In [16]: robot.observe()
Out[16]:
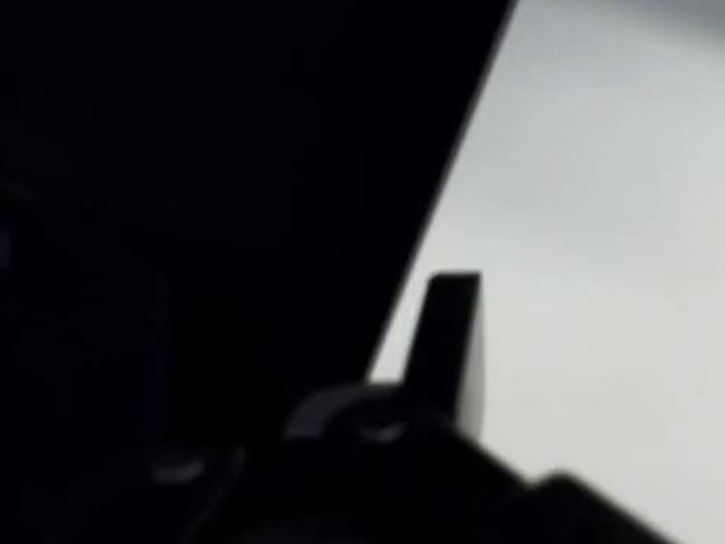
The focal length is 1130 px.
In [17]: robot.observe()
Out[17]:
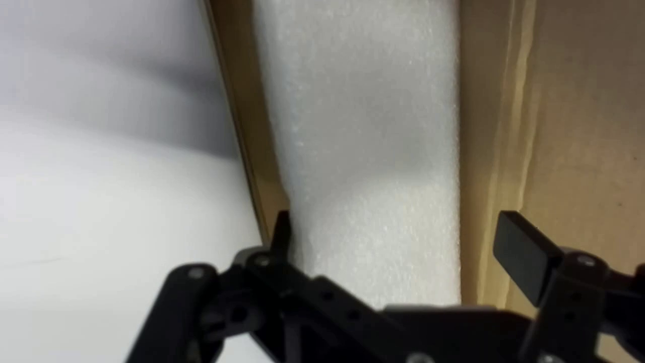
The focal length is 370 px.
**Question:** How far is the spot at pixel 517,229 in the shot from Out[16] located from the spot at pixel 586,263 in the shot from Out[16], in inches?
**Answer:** 0.6 in

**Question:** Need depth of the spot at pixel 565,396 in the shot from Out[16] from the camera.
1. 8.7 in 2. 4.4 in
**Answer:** 1.

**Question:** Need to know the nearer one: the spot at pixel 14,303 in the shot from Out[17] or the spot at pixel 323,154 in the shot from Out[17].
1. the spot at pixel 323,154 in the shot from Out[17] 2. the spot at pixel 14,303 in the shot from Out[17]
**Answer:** 1.

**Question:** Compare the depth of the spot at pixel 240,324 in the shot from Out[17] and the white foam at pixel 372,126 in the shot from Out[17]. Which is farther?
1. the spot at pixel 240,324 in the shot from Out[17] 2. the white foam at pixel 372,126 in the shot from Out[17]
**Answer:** 2.

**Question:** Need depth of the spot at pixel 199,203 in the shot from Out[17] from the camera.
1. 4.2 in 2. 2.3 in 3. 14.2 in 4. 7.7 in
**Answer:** 4.

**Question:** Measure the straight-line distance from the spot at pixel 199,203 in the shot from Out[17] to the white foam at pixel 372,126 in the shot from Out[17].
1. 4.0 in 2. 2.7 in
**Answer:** 1.

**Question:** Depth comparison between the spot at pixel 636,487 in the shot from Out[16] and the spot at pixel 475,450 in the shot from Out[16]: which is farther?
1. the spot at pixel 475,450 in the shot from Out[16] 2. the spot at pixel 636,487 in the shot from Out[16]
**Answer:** 2.

